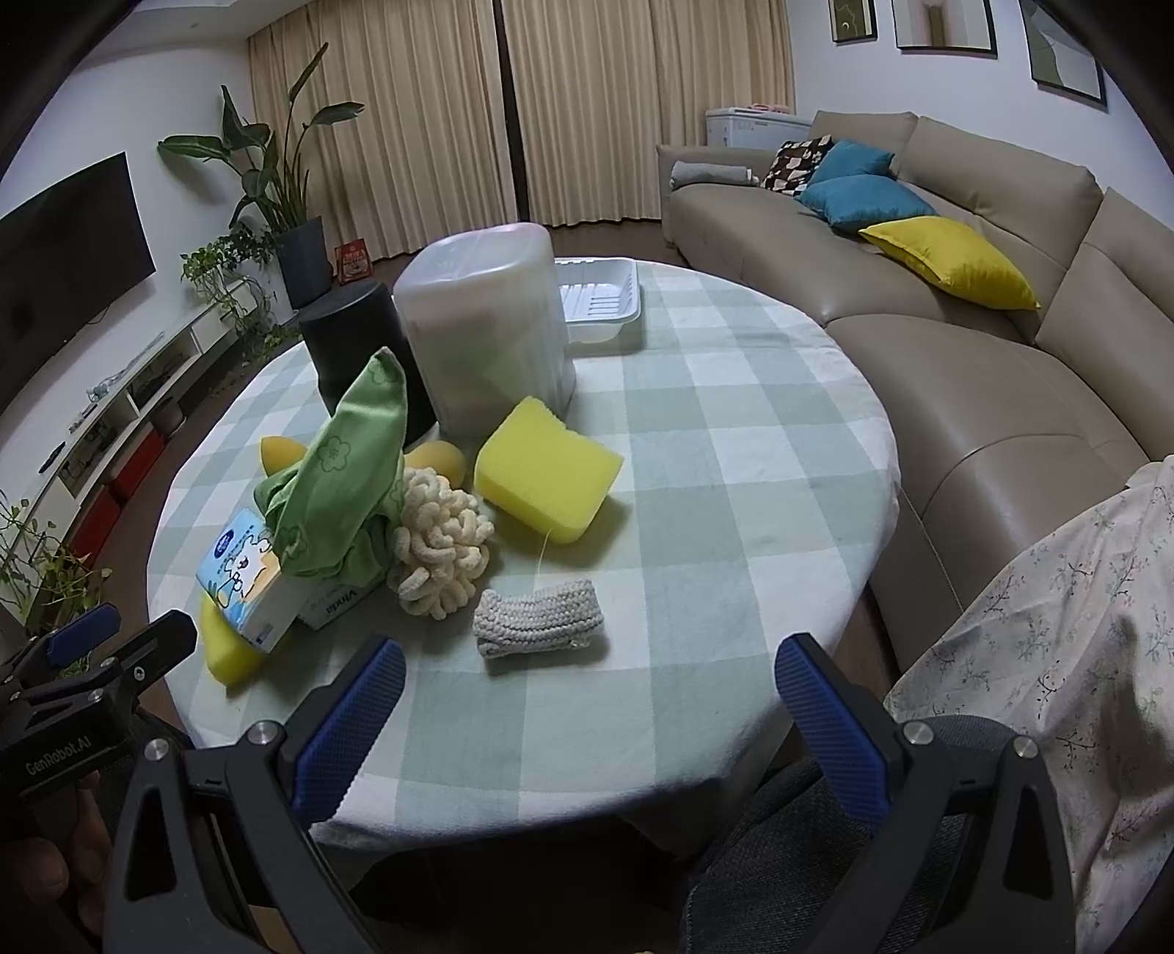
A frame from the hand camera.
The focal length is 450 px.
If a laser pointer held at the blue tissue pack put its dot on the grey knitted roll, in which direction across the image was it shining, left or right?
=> Right.
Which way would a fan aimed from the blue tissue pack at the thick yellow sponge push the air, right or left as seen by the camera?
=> Right.
